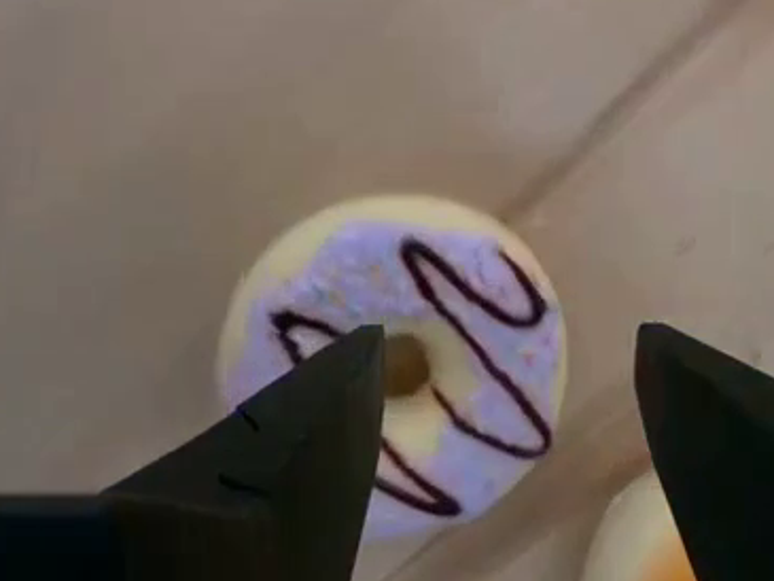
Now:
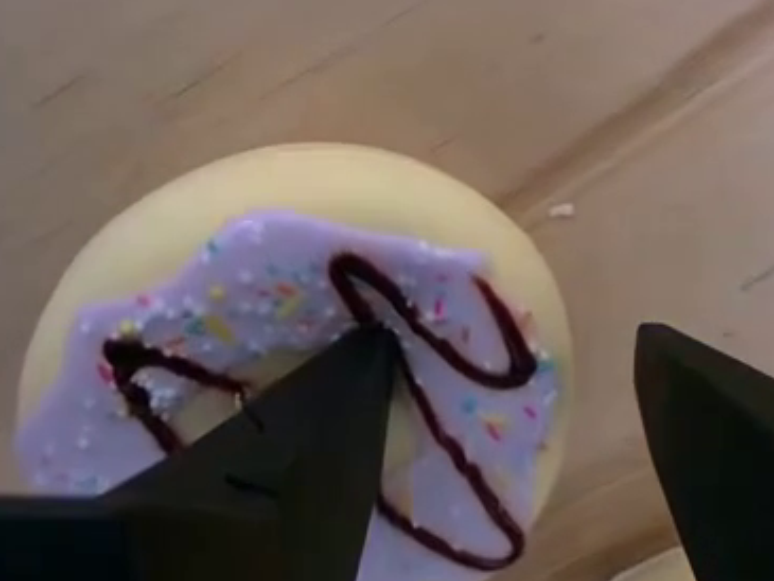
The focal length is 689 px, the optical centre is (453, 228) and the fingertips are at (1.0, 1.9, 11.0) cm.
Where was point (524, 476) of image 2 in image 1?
[547, 386]
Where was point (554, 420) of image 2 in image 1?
[561, 346]
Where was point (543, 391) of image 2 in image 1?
[553, 325]
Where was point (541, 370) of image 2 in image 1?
[550, 310]
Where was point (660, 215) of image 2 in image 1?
[602, 218]
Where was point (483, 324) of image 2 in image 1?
[510, 283]
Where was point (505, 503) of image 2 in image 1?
[537, 409]
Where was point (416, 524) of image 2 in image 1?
[481, 431]
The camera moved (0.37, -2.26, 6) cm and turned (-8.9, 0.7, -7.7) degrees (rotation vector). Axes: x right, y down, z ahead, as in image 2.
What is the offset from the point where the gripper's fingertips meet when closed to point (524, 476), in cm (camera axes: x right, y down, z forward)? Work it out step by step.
Match in image 1: (547, 386)
Lens distortion: small
Without the rotation = (547, 386) rotated by (8.9, -0.7, 7.7) degrees = (522, 287)
Disparity in y = 287 - 476 = -189 px
Pixels from centre = 287 - 228 = 59 px
Depth = (focal length × move down - pixels from centre × move ahead) / disparity = (689 × (-2.26) - 59 × 6) / (-189) = (-1557.14 - 354) / (-189) = -1911.14 / (-189) = 10.1 cm
Right of the camera = (x - centre x) × depth / focal length = (524 - 453) × 10.1 / 689 = 1.0 cm
Down from the camera = (y - centre y) × depth / focal length = (476 - 228) × 10.1 / 689 = 3.6 cm
Offset = (right, down, depth) - fingertips = (1.0, 3.6, 10.1) - (1.0, 1.9, 11.0) = (0.0, 1.7, -0.9) cm
Between the fingers? maybe
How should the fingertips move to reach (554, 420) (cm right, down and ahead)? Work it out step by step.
Match in image 1: (561, 346)
Lens distortion: small
Without the rotation = (561, 346) rotated by (8.9, -0.7, 7.7) degrees = (541, 251)
Disparity in y = 251 - 420 = -169 px
Pixels from centre = 251 - 228 = 23 px
Depth = (focal length × move down - pixels from centre × move ahead) / disparity = (689 × (-2.26) - 23 × 6) / (-169) = (-1557.14 - 138) / (-169) = -1695.14 / (-169) = 10.0 cm
Right of the camera = (x - centre x) × depth / focal length = (554 - 453) × 10.0 / 689 = 1.5 cm
Down from the camera = (y - centre y) × depth / focal length = (420 - 228) × 10.0 / 689 = 2.8 cm
Offset = (right, down, depth) - fingertips = (1.5, 2.8, 10.0) - (1.0, 1.9, 11.0) = (0.5, 0.9, -1.0) cm
Between the fingers? yes
